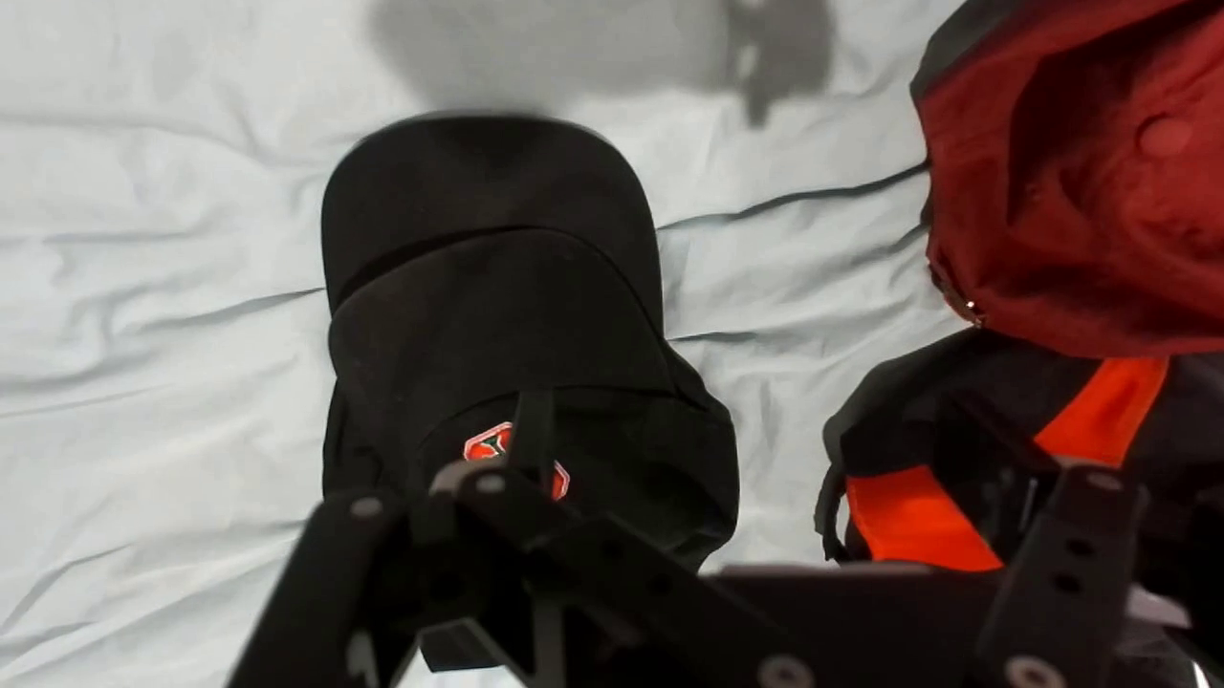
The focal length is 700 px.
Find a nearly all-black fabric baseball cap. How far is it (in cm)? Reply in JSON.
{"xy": [491, 249], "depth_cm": 31.4}
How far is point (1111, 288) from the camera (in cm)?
30.1
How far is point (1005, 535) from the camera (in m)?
0.132
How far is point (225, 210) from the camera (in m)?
0.335
